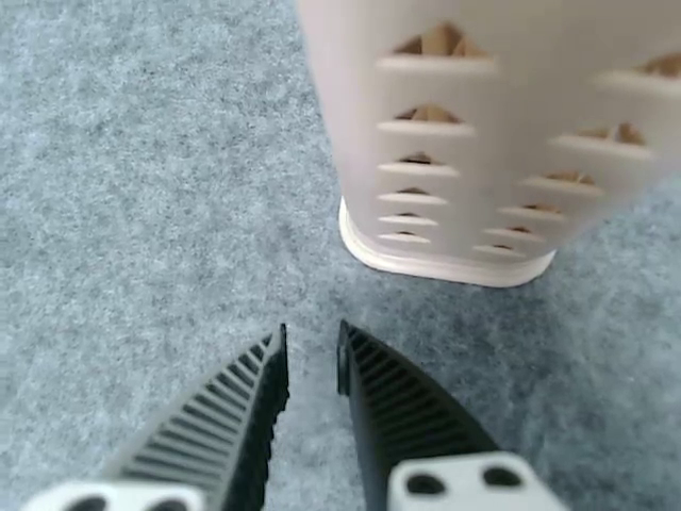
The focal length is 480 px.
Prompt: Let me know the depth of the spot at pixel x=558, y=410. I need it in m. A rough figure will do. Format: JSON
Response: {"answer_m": 0.14}

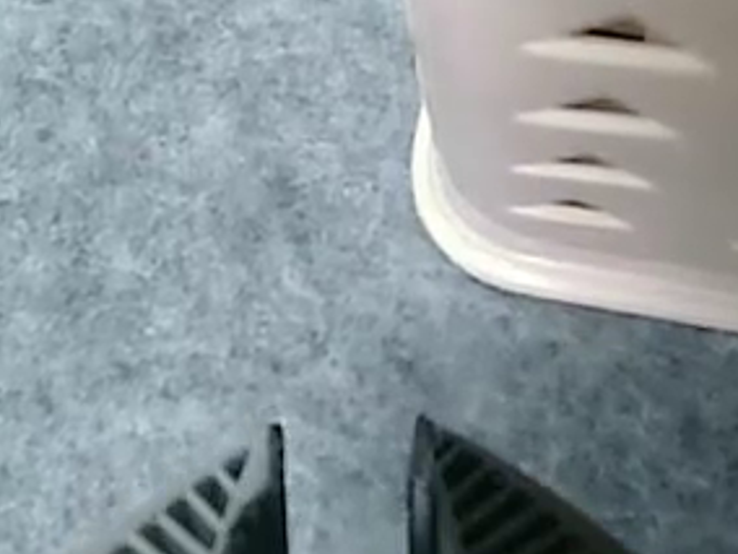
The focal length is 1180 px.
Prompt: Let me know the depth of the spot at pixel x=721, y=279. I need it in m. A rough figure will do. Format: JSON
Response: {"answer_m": 0.14}

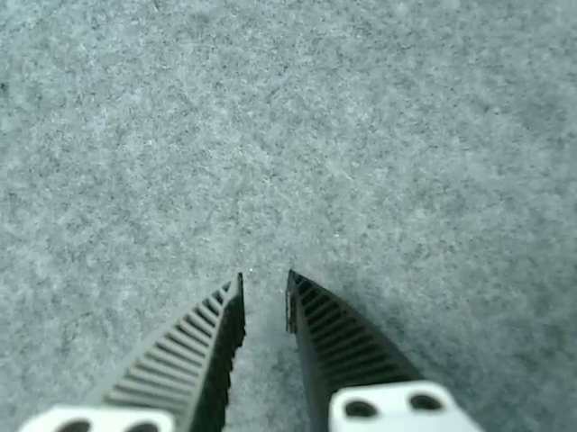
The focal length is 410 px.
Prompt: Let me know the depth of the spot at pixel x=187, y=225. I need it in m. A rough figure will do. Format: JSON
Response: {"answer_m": 0.18}

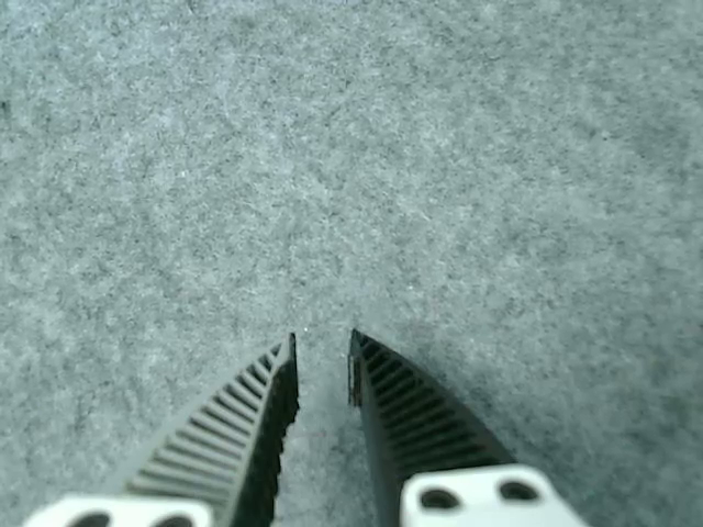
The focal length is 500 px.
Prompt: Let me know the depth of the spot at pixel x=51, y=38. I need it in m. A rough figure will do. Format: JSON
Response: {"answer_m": 0.21}

